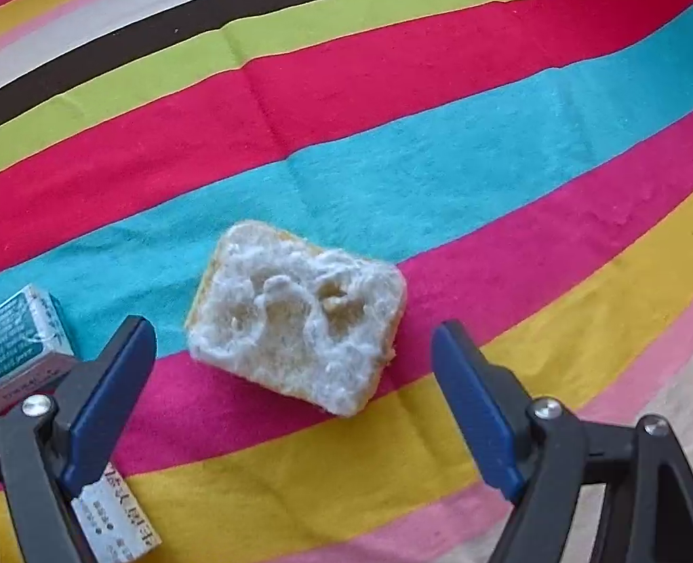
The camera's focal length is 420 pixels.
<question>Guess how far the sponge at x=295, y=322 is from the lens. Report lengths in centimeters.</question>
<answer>Around 12.3 centimeters</answer>
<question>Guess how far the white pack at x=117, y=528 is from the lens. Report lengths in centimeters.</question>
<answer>Around 10.4 centimeters</answer>
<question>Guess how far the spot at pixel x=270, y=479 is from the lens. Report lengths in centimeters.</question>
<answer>Around 13.5 centimeters</answer>
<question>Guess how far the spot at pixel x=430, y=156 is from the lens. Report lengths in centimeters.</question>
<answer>Around 17.7 centimeters</answer>
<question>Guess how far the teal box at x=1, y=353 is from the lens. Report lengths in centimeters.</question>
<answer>Around 11.5 centimeters</answer>
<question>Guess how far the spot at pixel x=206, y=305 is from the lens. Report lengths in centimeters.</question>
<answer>Around 12.3 centimeters</answer>
